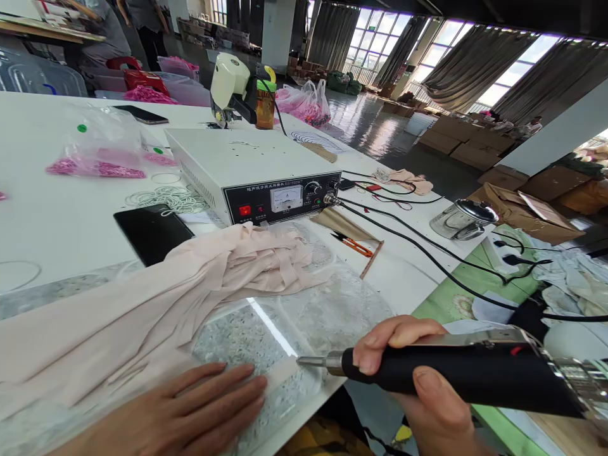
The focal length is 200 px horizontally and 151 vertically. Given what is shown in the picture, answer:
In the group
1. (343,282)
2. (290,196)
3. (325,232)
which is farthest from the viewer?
(325,232)

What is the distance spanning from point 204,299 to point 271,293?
0.08m

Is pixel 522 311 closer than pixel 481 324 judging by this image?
No

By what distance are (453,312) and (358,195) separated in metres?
0.44

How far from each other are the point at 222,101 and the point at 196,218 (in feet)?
1.82

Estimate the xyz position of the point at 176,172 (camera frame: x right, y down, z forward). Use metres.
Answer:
(-0.298, -0.173, 0.488)

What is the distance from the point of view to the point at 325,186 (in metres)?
0.42

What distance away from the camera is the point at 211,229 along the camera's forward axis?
1.226ft

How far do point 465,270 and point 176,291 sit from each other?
26.72 inches

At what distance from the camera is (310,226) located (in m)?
0.42

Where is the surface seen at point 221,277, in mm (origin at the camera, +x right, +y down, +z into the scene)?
(-101, 82, 255)

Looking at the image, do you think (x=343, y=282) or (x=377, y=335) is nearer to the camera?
(x=377, y=335)

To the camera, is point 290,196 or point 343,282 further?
point 290,196

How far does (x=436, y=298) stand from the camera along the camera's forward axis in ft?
1.41

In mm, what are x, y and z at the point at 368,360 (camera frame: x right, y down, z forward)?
(50, 135, 149)

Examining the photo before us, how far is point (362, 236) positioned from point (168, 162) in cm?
51.8

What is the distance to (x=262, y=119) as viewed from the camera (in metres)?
0.80

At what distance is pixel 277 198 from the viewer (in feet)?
1.18

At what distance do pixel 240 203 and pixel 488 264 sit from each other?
0.74 meters

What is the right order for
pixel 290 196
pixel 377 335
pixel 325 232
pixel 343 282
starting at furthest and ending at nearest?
pixel 325 232, pixel 290 196, pixel 343 282, pixel 377 335

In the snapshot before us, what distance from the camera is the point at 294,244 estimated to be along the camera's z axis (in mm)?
356

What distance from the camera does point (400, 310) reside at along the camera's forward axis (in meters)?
0.32

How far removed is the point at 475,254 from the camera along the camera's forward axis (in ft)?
1.98
